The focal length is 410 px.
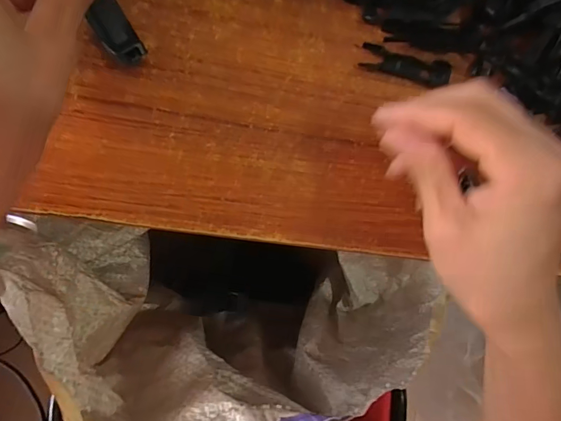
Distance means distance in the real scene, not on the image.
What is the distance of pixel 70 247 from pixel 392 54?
10.36 inches

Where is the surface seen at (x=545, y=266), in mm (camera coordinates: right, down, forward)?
(108, 23, 166)

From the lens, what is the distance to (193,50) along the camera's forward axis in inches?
8.94

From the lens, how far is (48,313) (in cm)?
25.5

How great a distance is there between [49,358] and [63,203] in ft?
0.340

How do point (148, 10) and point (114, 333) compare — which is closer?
point (148, 10)

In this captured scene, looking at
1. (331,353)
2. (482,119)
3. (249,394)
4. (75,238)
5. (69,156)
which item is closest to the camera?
(482,119)

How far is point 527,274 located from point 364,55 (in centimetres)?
15.1

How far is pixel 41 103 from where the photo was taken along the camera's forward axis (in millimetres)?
164

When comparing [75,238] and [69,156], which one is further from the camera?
[75,238]

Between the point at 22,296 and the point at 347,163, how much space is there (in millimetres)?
210

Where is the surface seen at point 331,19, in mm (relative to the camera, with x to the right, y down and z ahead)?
(30, -113, 243)

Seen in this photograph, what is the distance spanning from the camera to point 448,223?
0.587 ft

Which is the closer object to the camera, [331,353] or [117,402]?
[117,402]

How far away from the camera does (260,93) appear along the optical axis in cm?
23.5

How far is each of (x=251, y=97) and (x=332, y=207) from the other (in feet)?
0.259

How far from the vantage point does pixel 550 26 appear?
242mm

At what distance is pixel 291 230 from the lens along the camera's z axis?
9.36 inches

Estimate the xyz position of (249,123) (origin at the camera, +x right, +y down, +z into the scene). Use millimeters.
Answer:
(-17, -50, 233)

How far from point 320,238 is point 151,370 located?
16.9 centimetres

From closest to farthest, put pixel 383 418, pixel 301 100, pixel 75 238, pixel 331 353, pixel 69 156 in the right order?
pixel 69 156
pixel 301 100
pixel 75 238
pixel 331 353
pixel 383 418

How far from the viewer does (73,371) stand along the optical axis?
0.255 m

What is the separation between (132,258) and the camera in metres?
0.363
